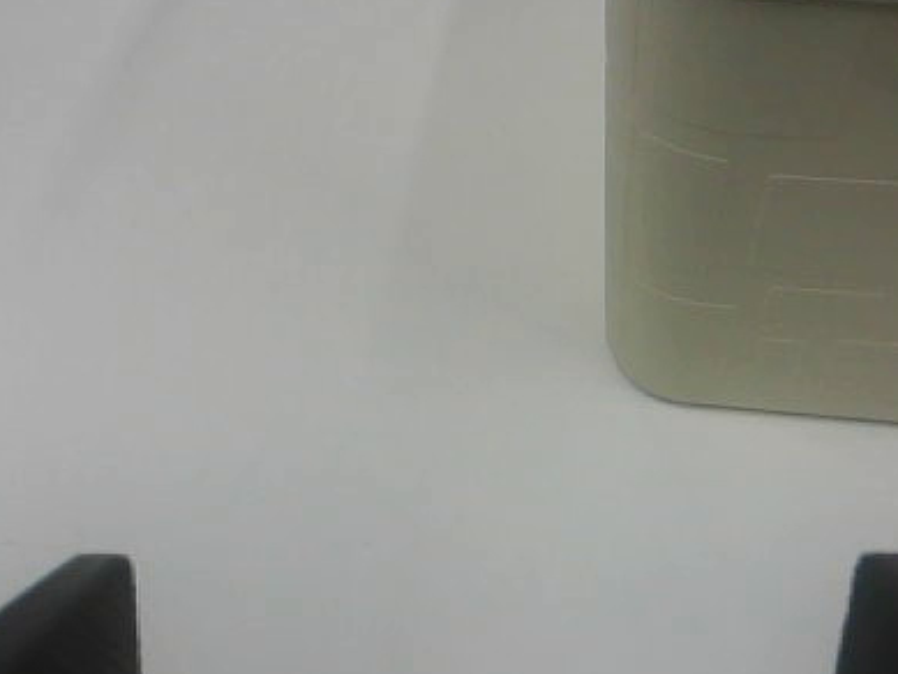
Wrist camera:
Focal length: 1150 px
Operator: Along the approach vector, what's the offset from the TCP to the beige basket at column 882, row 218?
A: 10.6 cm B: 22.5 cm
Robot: B
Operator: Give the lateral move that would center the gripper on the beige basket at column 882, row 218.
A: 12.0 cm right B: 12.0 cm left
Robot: A
